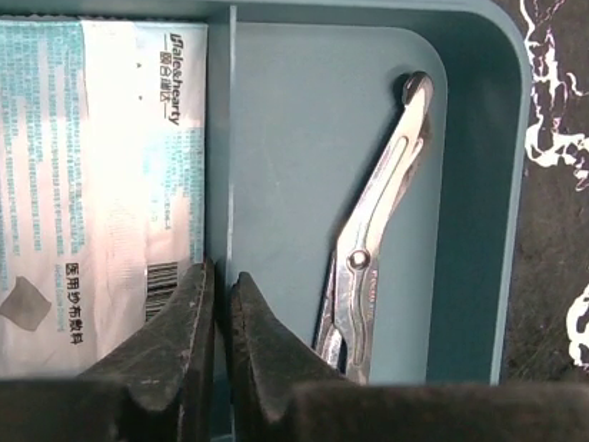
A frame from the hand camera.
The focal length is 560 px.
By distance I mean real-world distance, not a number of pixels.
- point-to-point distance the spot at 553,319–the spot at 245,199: 127 mm
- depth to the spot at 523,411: 35 mm
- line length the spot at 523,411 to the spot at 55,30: 119 mm
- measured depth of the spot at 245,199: 150 mm
